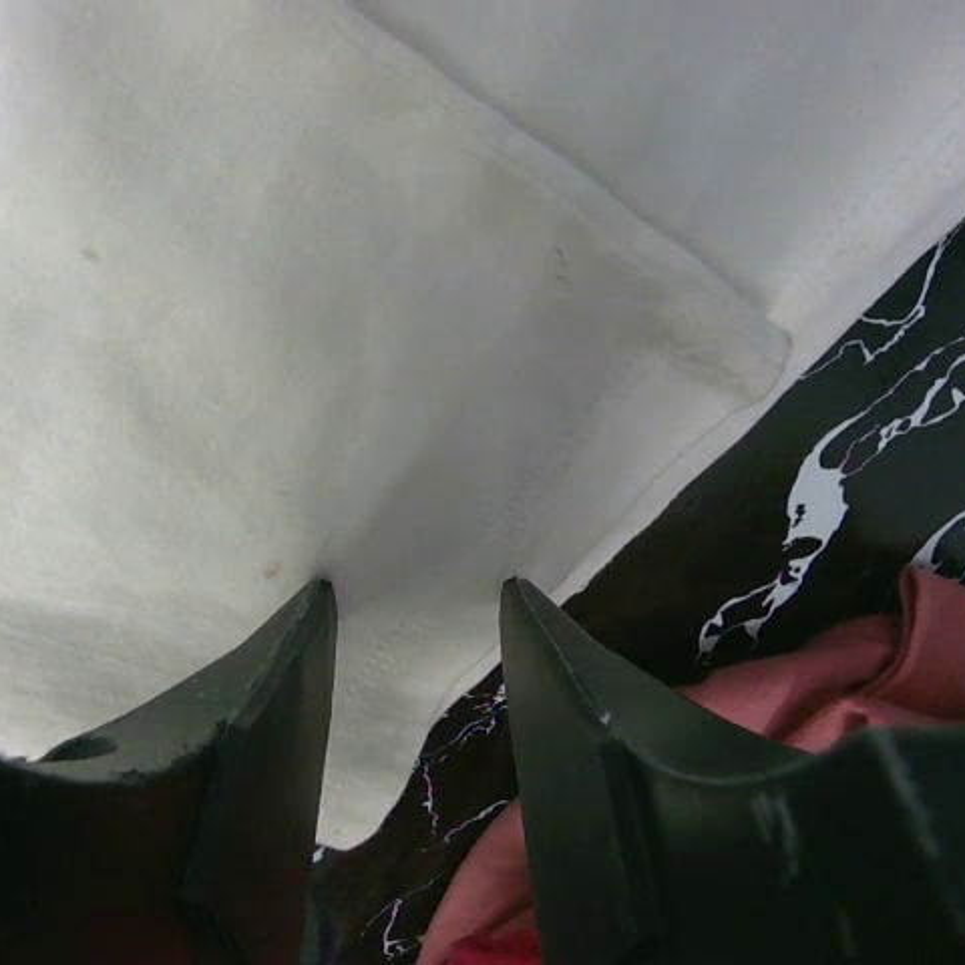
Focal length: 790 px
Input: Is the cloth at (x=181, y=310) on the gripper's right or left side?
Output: Left
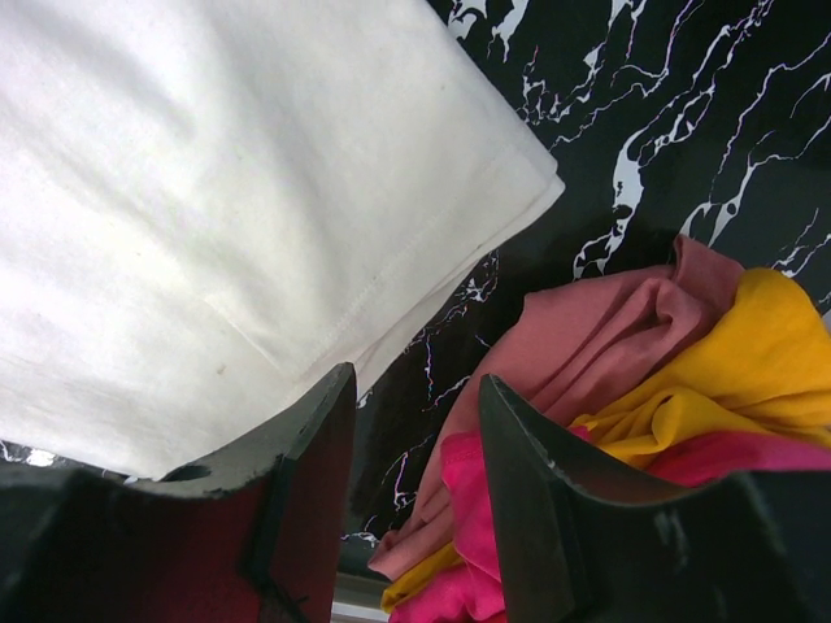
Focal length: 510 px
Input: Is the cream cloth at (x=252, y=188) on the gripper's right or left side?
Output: Left
